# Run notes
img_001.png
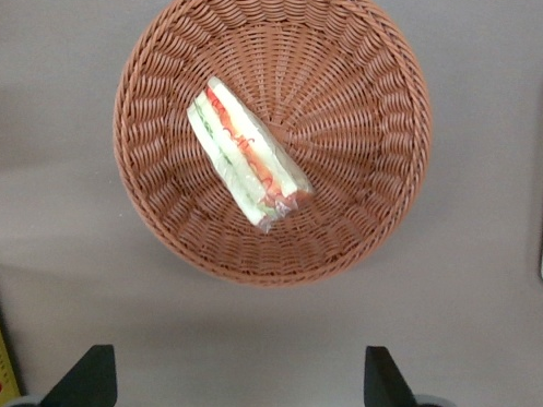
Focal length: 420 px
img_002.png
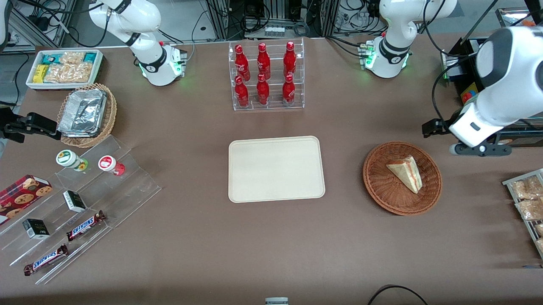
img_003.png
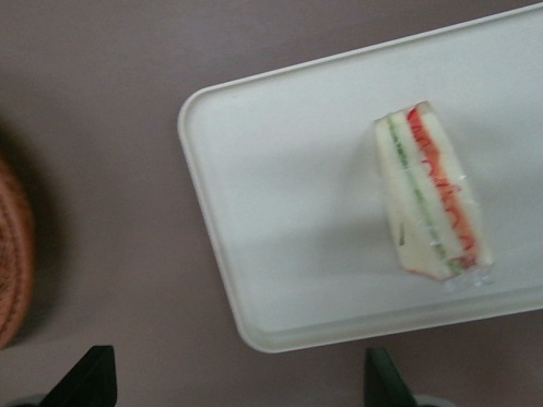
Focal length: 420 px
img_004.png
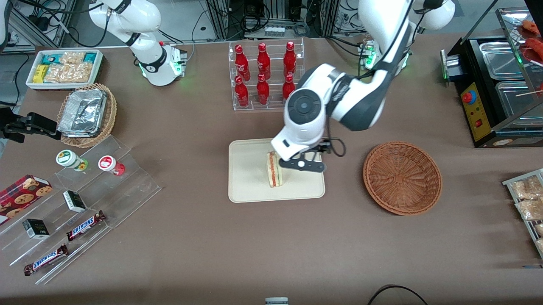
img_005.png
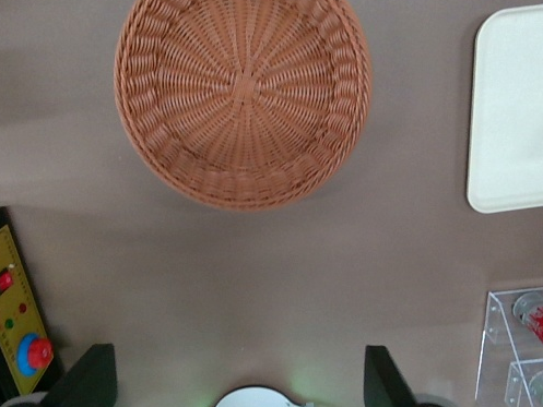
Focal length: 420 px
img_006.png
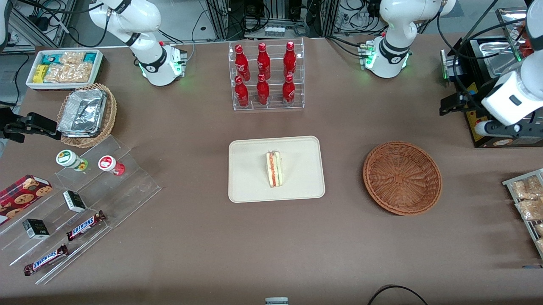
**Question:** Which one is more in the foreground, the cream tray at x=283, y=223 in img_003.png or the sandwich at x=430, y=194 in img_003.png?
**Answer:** The closer one is the sandwich.

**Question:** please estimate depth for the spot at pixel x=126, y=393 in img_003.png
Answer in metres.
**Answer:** The depth is 0.470 m.

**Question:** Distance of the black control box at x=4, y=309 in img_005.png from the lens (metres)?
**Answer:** 0.551 m from the camera.

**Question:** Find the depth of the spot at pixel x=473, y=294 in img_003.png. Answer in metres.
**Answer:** 0.402 m or so.

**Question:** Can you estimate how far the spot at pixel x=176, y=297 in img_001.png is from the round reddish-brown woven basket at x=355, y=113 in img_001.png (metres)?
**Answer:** roughly 0.293 m

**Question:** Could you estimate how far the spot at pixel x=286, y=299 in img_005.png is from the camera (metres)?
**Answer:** Somewhere near 0.655 m.

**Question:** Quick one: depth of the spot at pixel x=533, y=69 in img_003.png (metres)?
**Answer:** Roughly 0.342 m.

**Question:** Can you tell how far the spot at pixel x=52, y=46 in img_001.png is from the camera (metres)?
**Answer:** The depth is 0.424 m.

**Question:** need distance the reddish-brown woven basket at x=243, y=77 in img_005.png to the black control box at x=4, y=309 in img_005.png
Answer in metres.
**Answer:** It's about 0.430 m.

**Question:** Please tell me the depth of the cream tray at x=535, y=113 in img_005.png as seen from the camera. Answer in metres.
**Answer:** About 0.562 m from the camera.

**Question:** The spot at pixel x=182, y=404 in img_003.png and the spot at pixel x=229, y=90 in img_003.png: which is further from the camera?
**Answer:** I think the spot at pixel x=182, y=404 in img_003.png.

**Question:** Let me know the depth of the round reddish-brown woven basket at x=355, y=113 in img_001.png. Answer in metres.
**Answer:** Roughly 0.418 m.

